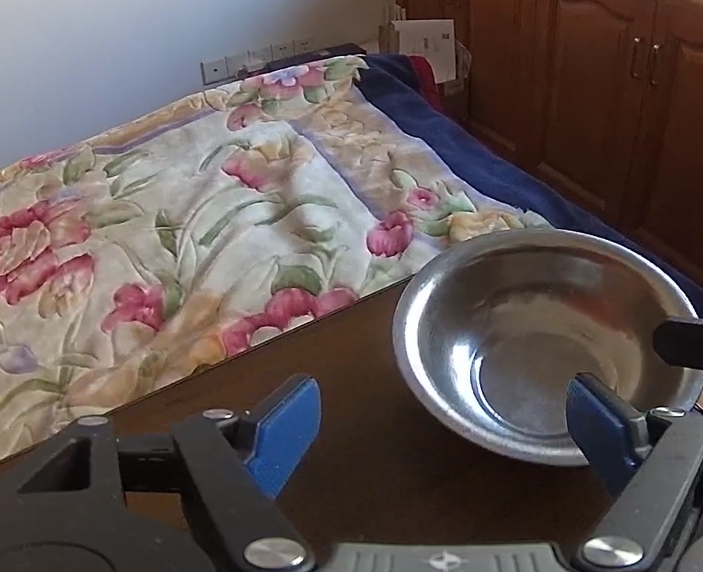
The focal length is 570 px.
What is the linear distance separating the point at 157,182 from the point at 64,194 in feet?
0.629

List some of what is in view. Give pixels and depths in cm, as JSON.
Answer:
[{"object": "dark wooden bench", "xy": [365, 387], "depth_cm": 26.1}]

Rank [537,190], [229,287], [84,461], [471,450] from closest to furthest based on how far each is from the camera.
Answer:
1. [84,461]
2. [471,450]
3. [229,287]
4. [537,190]

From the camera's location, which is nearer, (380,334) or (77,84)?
(380,334)

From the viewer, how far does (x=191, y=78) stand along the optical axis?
1819 mm

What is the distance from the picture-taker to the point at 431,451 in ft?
0.764

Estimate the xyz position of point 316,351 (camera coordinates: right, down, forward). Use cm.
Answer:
(-1.7, 3.2, 28.0)

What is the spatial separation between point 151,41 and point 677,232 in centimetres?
165.6

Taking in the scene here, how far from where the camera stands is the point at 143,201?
91.9cm

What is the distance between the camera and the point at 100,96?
5.592 ft

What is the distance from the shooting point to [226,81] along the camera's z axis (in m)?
1.880

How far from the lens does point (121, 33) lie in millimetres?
1617

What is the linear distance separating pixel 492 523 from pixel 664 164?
1.204 metres

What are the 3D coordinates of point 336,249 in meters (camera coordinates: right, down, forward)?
(-0.020, -0.049, 0.775)

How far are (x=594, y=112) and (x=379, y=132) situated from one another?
25.54 inches

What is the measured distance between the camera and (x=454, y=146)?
0.972m

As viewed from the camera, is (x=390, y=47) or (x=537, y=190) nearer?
(x=537, y=190)

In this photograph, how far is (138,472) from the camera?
0.092m
